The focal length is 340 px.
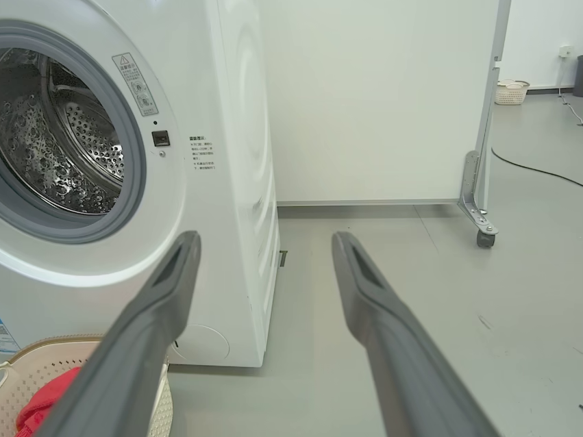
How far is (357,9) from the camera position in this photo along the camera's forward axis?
0.923m

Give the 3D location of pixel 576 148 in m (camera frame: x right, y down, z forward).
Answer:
(1.363, -0.338, 1.769)

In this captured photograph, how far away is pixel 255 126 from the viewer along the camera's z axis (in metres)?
0.659

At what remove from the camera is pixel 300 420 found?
579 millimetres

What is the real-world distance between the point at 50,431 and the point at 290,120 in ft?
3.499

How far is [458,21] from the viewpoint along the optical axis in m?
0.932

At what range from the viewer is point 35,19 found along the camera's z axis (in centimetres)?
39.2

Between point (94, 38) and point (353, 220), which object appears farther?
point (353, 220)

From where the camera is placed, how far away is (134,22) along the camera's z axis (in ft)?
1.255

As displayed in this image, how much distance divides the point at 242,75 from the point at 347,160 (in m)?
0.625

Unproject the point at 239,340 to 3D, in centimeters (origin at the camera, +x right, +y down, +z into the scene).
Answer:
(-10.1, 22.3, 60.5)

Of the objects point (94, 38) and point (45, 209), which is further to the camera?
point (45, 209)

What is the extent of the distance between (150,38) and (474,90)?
3.031 feet

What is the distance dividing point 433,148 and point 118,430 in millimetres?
1159

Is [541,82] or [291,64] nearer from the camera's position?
[291,64]

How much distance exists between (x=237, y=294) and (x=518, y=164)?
1595mm

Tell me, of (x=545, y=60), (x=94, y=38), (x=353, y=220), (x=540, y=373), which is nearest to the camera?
(x=94, y=38)

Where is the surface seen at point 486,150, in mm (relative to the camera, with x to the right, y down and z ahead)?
(578, -206, 1094)

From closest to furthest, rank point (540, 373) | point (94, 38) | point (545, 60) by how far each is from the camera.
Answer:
point (94, 38)
point (540, 373)
point (545, 60)

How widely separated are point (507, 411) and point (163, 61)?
0.765 metres

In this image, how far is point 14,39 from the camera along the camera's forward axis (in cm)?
39.8

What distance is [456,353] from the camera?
709mm

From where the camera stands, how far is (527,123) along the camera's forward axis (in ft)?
7.322
